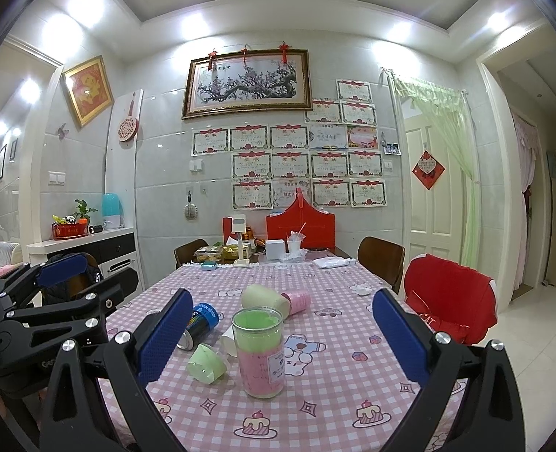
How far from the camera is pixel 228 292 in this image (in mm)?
697

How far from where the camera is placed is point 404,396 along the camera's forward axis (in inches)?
8.63

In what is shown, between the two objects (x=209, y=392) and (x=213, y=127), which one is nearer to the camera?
(x=209, y=392)

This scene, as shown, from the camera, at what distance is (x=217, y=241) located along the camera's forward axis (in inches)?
60.91

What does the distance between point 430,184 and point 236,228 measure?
2106mm

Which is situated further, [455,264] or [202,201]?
[202,201]

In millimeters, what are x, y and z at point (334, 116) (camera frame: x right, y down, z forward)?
(405, -792, 1452)

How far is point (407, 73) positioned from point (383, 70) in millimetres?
257

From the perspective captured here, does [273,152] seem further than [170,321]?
Yes

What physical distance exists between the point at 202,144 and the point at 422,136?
2214 millimetres

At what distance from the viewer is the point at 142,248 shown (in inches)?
61.38

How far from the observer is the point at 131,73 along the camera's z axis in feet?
4.650

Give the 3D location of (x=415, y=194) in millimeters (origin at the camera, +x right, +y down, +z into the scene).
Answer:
(1532, -353, 2171)

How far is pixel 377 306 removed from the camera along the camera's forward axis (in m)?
0.107

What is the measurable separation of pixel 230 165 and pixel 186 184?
348mm

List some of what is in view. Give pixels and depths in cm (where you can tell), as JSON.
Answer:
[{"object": "clear tall cup", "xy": [259, 353]}, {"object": "small green cup", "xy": [206, 366], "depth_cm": 28.0}]

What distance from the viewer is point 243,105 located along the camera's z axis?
1440mm

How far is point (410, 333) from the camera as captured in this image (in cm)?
7.3
